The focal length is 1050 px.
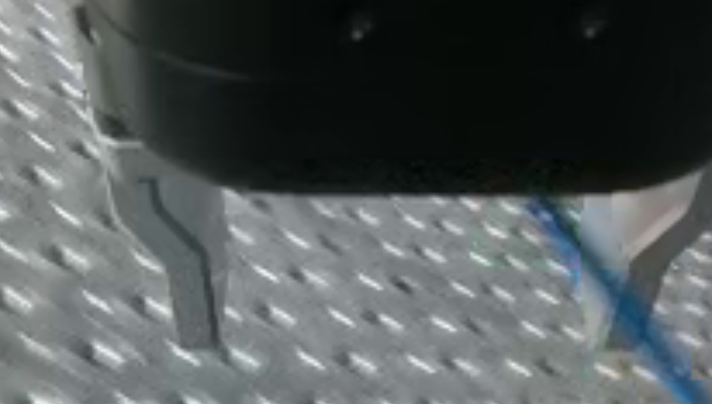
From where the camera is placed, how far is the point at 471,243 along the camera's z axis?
0.955ft

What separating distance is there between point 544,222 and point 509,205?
12 millimetres

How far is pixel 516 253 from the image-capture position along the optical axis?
0.296m

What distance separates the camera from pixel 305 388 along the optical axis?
0.209 m

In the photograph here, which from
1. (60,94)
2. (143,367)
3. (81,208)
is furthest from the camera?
(60,94)

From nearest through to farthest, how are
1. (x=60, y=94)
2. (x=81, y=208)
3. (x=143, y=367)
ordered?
(x=143, y=367), (x=81, y=208), (x=60, y=94)

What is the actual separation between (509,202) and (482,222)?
22 mm

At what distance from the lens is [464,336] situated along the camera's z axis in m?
0.249

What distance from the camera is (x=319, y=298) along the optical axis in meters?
0.239

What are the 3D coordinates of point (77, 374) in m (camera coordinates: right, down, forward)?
(-0.050, 0.031, 0.187)

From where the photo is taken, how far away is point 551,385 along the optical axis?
247mm

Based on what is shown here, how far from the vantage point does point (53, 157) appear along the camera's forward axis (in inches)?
9.60

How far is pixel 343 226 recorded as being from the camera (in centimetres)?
27.2

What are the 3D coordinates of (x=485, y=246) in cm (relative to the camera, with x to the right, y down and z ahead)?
(3.6, 1.3, 29.3)

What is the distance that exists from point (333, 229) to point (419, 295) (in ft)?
0.094

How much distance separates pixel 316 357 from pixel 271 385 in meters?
0.016

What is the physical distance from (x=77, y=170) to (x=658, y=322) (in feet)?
0.535

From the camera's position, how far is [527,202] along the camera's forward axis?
32.8 centimetres

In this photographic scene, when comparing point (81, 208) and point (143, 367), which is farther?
point (81, 208)

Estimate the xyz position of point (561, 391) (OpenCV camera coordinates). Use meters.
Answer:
(0.048, 0.045, 0.246)

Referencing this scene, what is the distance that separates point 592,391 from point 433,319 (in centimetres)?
4.2
